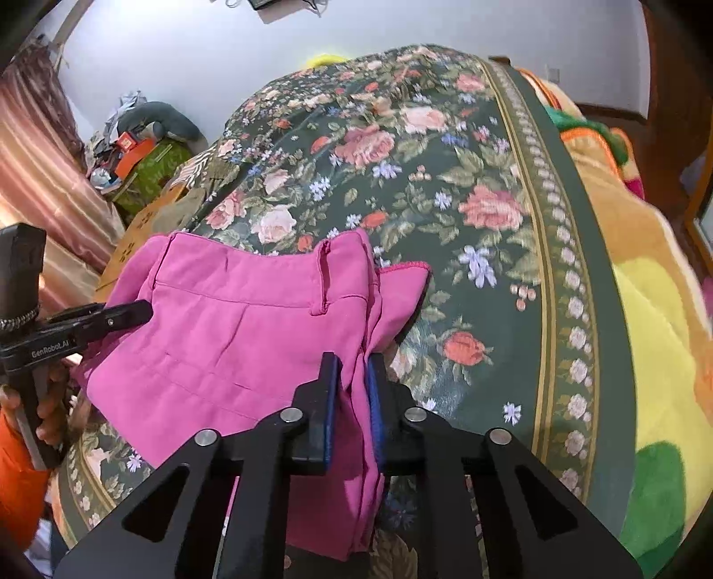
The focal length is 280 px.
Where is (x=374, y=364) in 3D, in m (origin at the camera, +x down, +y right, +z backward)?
(0.028, 0.010, -0.109)

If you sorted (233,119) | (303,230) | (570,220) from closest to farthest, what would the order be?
1. (570,220)
2. (303,230)
3. (233,119)

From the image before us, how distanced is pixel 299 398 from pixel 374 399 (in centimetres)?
2.5

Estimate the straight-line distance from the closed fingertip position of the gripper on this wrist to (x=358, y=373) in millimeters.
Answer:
19

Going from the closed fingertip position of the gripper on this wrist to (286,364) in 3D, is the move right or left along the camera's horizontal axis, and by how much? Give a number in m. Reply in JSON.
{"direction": "left", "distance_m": 0.032}

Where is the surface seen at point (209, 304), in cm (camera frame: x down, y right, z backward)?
(0.6, -9.2, -16.7)

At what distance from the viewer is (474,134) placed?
0.213 m

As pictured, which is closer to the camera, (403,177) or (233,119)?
(403,177)

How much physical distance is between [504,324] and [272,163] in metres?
0.311

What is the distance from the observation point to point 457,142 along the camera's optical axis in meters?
0.212

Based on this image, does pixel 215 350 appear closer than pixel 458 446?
No

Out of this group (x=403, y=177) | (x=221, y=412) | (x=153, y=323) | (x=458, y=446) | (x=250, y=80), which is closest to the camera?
(x=458, y=446)

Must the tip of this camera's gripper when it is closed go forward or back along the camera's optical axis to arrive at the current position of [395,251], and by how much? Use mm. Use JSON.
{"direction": "forward", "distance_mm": 47}

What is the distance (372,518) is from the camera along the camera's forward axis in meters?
0.081

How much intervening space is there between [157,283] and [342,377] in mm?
171

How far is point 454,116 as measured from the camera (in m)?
0.243

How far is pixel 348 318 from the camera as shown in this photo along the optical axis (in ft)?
0.421

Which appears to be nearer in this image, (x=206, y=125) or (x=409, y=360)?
(x=409, y=360)

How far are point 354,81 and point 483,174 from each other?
45.4cm

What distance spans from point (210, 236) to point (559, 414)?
314mm

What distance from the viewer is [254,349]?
5.53 inches

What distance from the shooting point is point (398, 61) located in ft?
1.284

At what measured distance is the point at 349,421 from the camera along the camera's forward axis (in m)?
0.101

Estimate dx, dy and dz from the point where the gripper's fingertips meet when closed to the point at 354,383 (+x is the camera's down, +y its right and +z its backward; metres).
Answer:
(-0.001, 0.001, 0.020)

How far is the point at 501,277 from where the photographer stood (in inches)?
5.35

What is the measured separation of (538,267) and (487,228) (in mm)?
43

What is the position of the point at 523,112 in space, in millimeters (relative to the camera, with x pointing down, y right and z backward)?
(-209, 199, -213)
